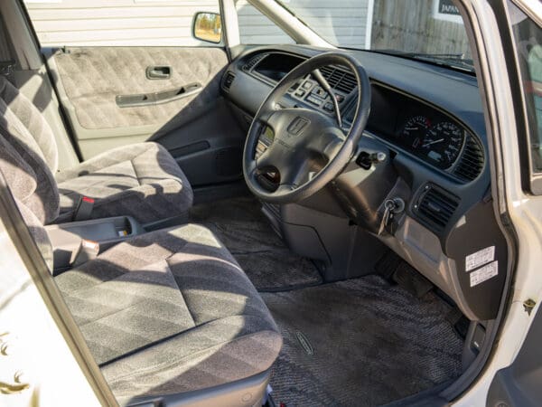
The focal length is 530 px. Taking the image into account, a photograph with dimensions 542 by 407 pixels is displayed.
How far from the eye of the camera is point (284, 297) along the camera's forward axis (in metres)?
2.43

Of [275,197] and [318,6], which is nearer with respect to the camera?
[275,197]

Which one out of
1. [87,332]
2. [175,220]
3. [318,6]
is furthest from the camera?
[318,6]

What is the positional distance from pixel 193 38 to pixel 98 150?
0.92m

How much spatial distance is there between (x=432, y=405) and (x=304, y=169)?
87 cm

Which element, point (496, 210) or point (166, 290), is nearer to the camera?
point (496, 210)

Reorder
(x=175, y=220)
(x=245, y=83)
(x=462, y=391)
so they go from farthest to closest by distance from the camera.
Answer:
1. (x=245, y=83)
2. (x=175, y=220)
3. (x=462, y=391)

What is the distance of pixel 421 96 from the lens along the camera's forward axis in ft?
5.84

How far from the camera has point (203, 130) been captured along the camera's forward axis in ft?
10.1

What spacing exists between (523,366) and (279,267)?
4.38 ft

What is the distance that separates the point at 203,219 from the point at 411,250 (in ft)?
5.14

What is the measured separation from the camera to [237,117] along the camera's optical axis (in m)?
3.03

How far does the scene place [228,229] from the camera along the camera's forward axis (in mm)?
2945

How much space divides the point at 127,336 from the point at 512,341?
1050 mm

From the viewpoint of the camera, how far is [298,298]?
2.41 m

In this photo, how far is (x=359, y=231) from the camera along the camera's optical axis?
2402 millimetres

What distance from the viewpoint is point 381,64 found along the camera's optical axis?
2.19m

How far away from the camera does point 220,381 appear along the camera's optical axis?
52.7 inches

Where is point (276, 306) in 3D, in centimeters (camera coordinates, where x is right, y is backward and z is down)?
(3, -236, 46)

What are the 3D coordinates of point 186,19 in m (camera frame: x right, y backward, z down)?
(-0.92, -5.79, -2.00)

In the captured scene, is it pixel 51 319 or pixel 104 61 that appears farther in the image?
pixel 104 61

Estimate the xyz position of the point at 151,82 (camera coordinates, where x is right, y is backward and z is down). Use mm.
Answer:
(-662, -2938, -667)

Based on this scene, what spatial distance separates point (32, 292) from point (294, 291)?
1758 millimetres
